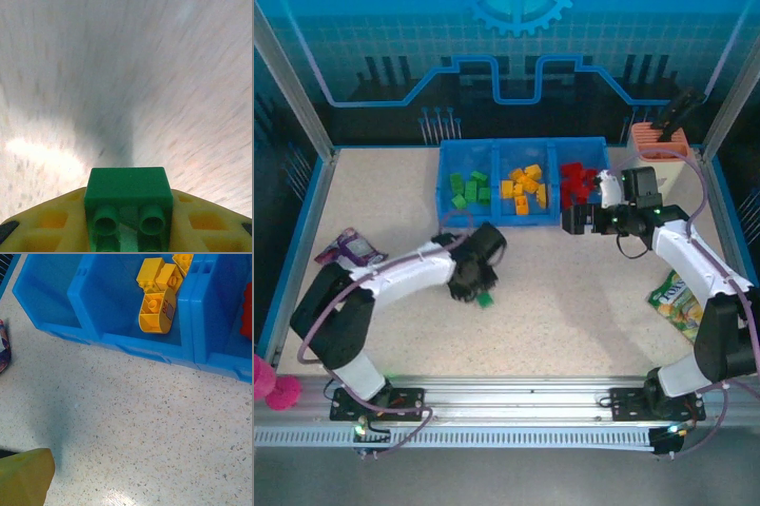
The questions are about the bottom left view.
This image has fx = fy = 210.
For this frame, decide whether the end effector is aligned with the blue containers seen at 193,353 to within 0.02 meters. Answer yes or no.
no
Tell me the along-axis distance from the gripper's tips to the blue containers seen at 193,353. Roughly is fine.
~0.13 meters
